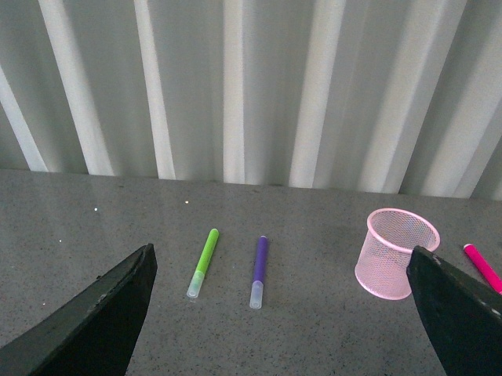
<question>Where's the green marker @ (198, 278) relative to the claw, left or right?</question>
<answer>Left.</answer>
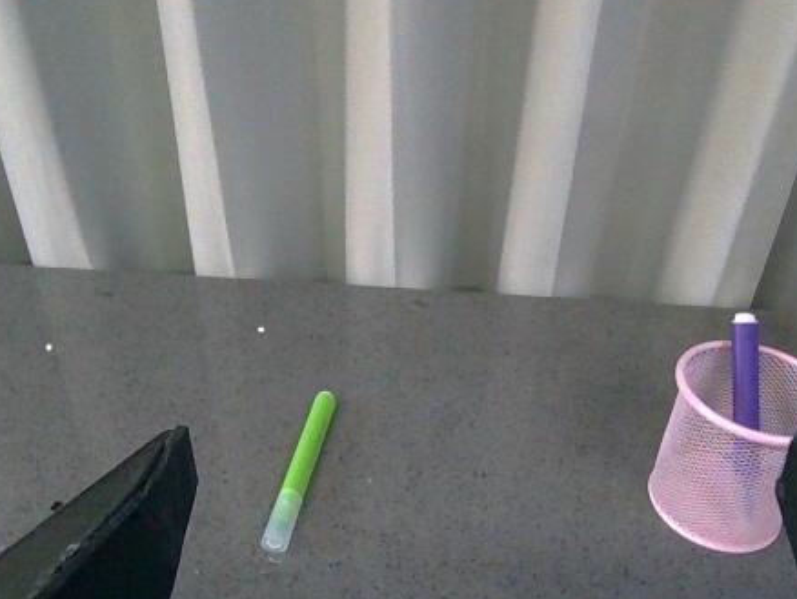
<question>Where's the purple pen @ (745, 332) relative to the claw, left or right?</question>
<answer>Right.</answer>
